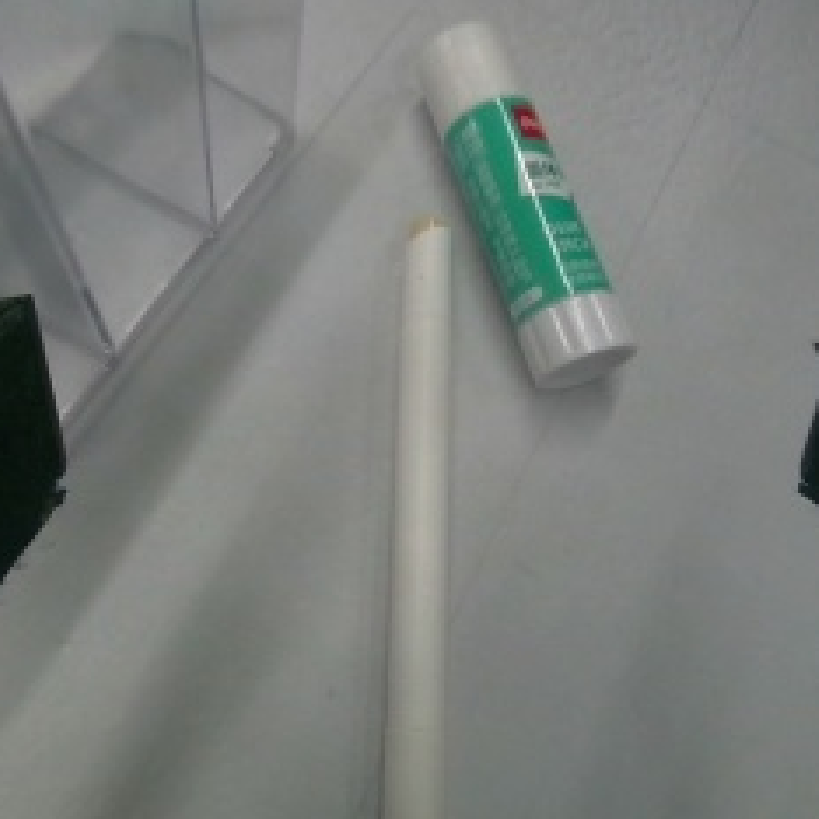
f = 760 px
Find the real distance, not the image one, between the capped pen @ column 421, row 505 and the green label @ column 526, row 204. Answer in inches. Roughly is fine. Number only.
3
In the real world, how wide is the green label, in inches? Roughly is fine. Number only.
1
